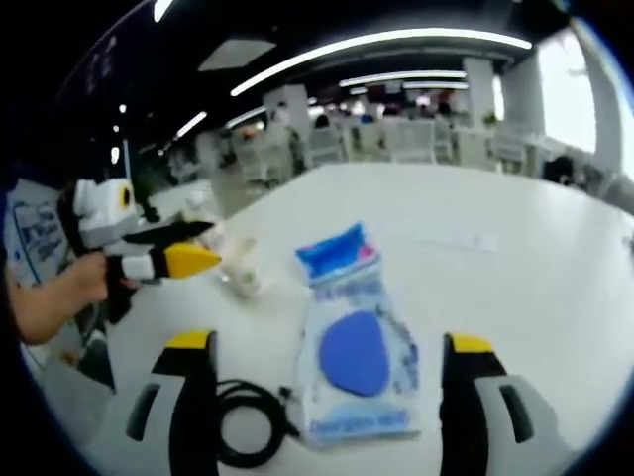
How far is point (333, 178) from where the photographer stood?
2.662 feet

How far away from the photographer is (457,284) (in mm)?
264

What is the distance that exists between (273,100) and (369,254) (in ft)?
16.91

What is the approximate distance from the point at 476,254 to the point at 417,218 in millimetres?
167

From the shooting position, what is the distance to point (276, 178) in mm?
2999

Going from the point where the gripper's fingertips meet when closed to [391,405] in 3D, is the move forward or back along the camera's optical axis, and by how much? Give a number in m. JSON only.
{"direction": "forward", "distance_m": 0.022}

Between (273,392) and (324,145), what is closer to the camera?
(273,392)

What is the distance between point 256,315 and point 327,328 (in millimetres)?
119

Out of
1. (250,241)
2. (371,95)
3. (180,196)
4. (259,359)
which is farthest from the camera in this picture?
(371,95)

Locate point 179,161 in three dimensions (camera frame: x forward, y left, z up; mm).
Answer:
(3913, 3552, 1961)

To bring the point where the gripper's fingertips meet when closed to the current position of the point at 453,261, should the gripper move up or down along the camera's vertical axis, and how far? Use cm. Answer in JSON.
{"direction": "up", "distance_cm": 2.4}

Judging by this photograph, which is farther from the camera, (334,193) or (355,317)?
(334,193)

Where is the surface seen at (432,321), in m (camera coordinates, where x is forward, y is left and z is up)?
(0.226, -0.132, -0.099)

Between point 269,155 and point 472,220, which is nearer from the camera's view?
point 472,220

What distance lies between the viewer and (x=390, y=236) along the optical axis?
0.40 metres

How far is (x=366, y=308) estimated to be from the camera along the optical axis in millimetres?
259

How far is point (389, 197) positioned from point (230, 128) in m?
5.26

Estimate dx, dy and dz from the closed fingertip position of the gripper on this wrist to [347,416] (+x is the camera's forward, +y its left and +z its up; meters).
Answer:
(0.016, -0.007, -0.105)

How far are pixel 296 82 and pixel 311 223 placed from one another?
200.19 inches

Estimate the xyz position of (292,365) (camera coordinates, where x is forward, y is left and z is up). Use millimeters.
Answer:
(216, 40, -145)

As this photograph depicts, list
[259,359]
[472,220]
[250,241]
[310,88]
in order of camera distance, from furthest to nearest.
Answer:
[310,88] > [472,220] > [250,241] > [259,359]

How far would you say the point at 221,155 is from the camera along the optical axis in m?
4.54

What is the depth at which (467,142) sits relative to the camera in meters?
2.10

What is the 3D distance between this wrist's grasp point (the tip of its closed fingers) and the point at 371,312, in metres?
0.13

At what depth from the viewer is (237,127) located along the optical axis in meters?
4.29

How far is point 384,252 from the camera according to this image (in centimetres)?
36.4

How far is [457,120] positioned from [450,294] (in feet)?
18.10
